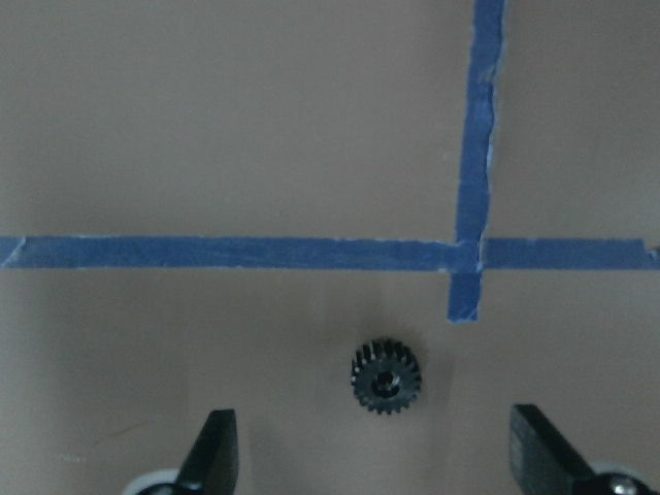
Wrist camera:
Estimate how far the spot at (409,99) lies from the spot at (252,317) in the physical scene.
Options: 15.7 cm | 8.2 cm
8.2 cm
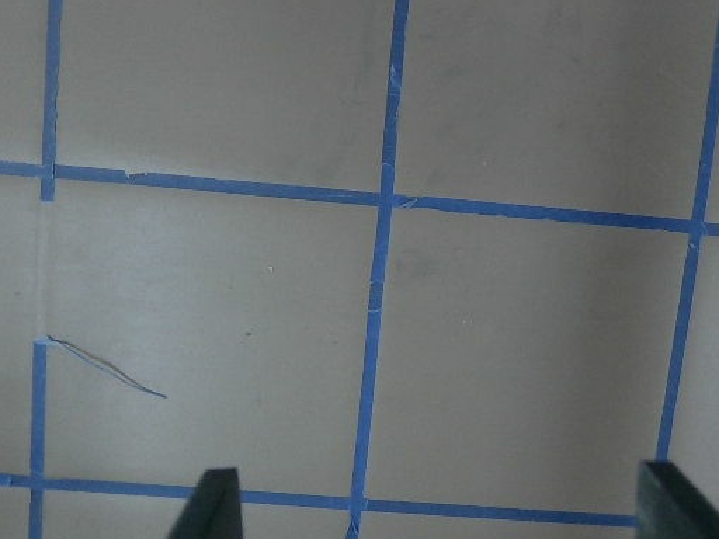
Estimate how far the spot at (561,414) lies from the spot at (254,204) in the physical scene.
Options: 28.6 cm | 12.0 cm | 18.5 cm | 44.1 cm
28.6 cm
